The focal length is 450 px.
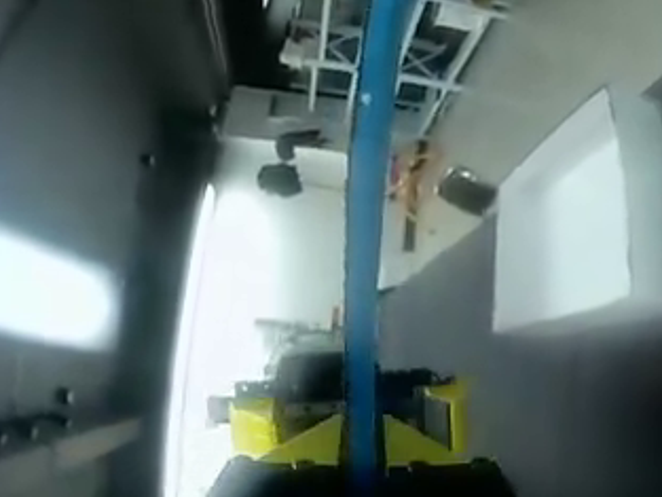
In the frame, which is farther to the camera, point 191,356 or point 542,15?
point 191,356

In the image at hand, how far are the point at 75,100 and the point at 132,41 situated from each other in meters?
0.823

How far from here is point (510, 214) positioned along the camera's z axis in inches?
30.73

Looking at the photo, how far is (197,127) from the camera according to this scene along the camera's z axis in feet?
17.337

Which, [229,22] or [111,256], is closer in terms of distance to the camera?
[111,256]

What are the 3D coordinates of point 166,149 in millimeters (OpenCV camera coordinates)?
(-2025, -1206, 5112)

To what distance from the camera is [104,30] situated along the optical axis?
3.001m

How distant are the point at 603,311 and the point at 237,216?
4832mm

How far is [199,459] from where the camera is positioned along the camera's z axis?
432.8 centimetres

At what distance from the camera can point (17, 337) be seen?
9.133 feet

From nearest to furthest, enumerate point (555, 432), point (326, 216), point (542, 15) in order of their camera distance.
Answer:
point (555, 432) < point (542, 15) < point (326, 216)

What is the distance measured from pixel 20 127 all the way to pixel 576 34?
356.1 centimetres

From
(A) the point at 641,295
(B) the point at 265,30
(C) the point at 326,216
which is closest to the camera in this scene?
(A) the point at 641,295

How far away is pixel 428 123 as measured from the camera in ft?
16.603

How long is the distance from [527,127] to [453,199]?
61.72 inches

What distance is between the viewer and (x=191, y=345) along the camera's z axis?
464.5 centimetres

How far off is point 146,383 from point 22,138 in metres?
3.042

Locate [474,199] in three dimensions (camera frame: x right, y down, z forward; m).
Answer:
(0.456, -0.157, 1.369)

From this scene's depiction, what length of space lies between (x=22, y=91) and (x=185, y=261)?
2.809 m

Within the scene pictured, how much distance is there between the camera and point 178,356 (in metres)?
4.526

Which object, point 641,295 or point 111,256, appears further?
point 111,256

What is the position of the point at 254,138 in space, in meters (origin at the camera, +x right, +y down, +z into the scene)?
(-0.941, -1.337, 5.296)

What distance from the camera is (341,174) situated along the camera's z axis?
5219 mm
